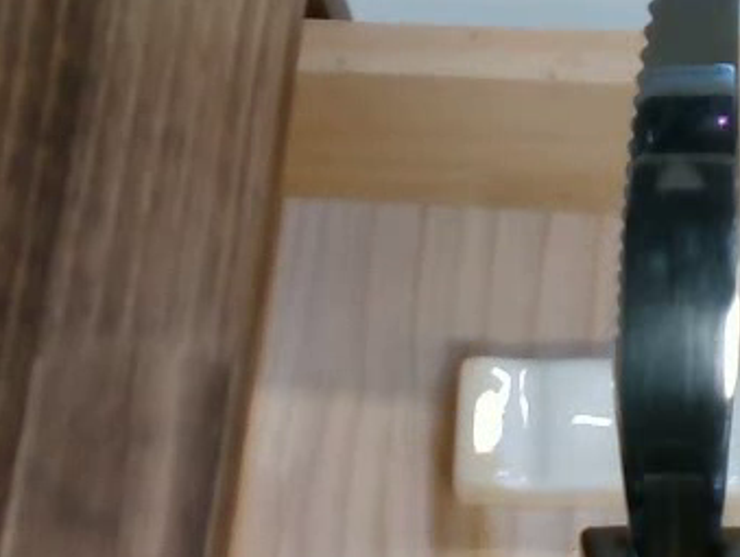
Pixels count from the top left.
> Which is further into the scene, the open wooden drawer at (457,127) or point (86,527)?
the open wooden drawer at (457,127)
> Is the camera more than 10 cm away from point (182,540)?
yes
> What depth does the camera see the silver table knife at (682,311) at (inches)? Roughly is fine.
~6 in
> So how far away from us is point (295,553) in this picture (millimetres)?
~410 mm
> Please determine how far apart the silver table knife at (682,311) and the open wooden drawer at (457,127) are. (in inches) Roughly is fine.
~9 in
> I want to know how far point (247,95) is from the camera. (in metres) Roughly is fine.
~0.34 m
